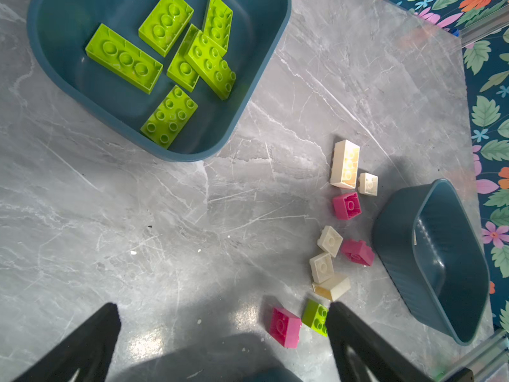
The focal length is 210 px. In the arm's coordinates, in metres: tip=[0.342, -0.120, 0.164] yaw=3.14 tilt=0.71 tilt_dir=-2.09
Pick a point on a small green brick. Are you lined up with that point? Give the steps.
Small green brick: at (316, 317)
Spot straight below the gripper: (169, 262)
Error right in the picture ≈ 0.189 m
Error up in the picture ≈ -0.077 m
Picture right, in the arm's axes = (cos(yaw), sin(yaw)) = (cos(3.14), sin(3.14)) = (-1.000, 0.002)
Picture up, in the arm's axes = (-sin(yaw), cos(yaw)) = (-0.002, -1.000)
Move = error right · picture right + error up · picture up = 0.189 · (-1.000, 0.002) + (-0.077) · (-0.002, -1.000) = (-0.189, 0.077) m
Goal = tip + move = (0.342, -0.120) + (-0.189, 0.077) = (0.153, -0.043) m
Distance to move = √((-0.189)² + 0.077²) = 0.204 m
Lined up (within 0.02 m)? 0.204 ≥ 0.02, so no
